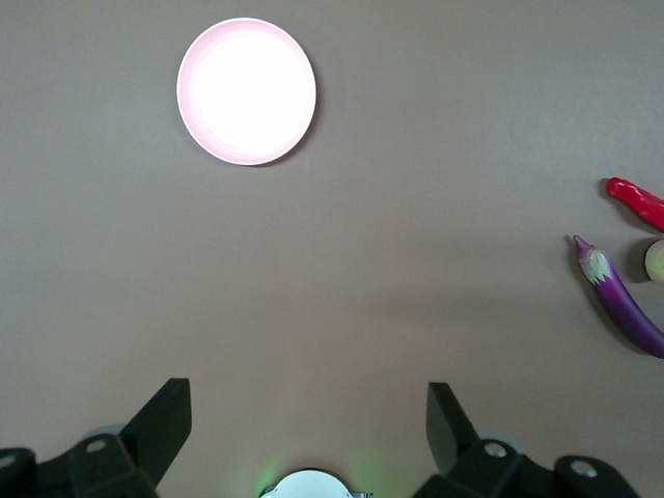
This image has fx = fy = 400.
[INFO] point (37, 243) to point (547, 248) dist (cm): 80
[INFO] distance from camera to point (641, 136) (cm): 58
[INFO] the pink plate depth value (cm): 58
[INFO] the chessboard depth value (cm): not found
